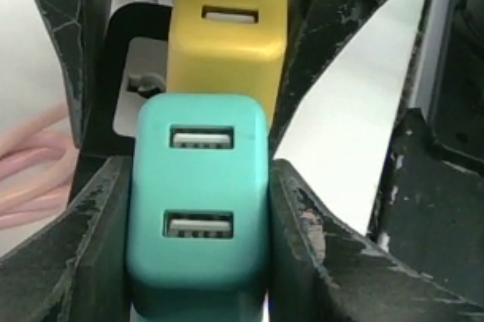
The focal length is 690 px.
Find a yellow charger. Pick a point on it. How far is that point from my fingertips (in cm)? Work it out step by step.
Where the fingertips would meet: at (201, 174), depth: about 14.9 cm
Yellow charger: at (230, 10), depth: about 15.2 cm
Ahead = object depth - fingertip depth = 15.2 - 14.9 = 0.3 cm
Right of the fingertips: about 0.6 cm
Down from the fingertips: about -3.6 cm
Total distance = sqrt(ahead^2 + right^2 + down^2) = sqrt(0.3^2 + 0.6^2 + (-3.6)^2) = 3.7 cm
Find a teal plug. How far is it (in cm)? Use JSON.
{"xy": [197, 243], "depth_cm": 12.0}
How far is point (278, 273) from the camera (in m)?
0.111
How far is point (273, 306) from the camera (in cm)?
11.8
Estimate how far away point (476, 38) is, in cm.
36.5
